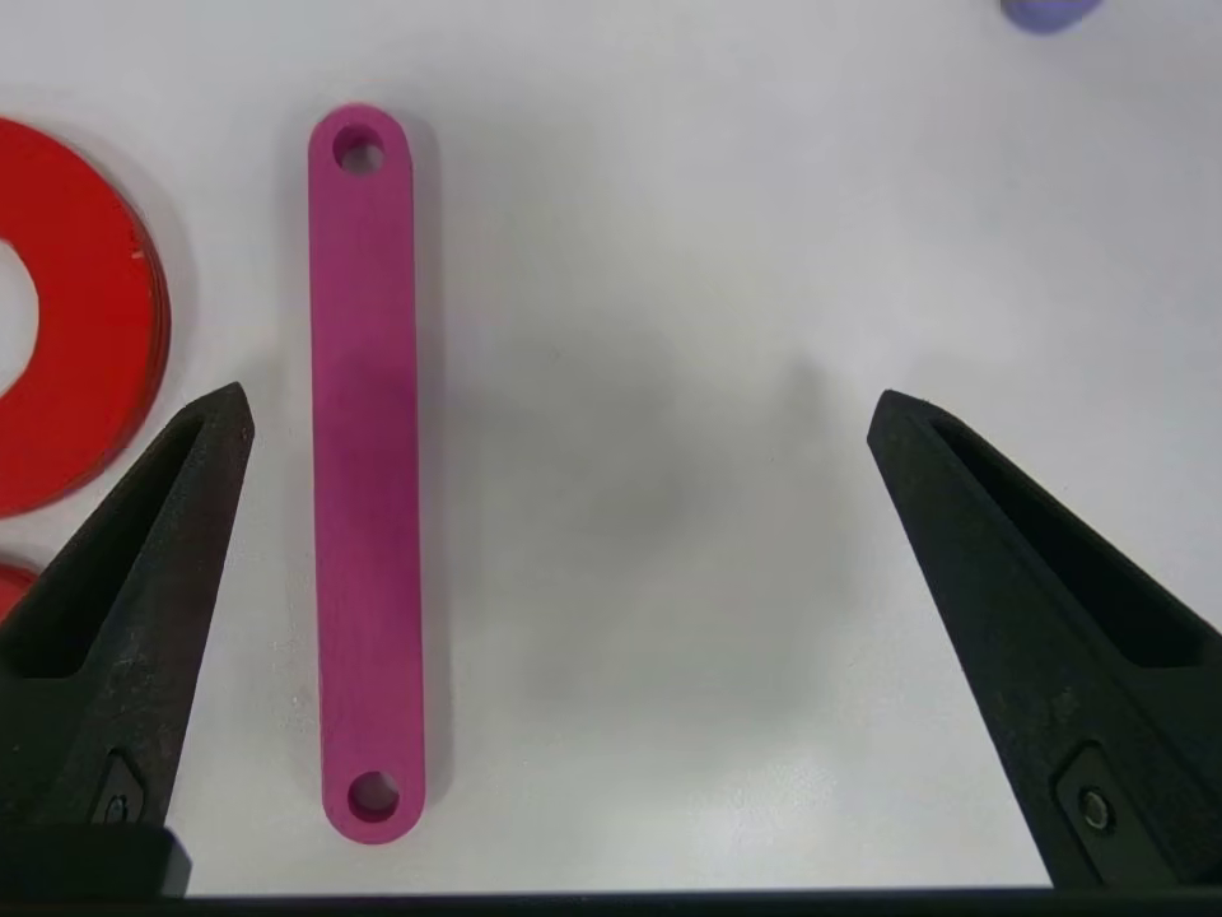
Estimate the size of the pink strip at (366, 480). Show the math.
True span ≈ 12.9 cm
Endpoints: (358, 104), (375, 843)
Span in the image = sqrt((375 - 358)^2 + (843 - 104)^2) = 739 px
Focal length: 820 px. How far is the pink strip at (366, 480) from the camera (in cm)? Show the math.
Depth = focal length * true span / span in the image = 820 * 12.9 / 739 = 14.3 cm
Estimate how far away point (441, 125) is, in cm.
15.3
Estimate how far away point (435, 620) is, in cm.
14.9
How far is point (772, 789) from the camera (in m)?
0.15
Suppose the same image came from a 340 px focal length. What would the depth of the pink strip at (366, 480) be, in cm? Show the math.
Depth = focal length * true span / span in the image = 340 * 12.9 / 739 = 5.9 cm
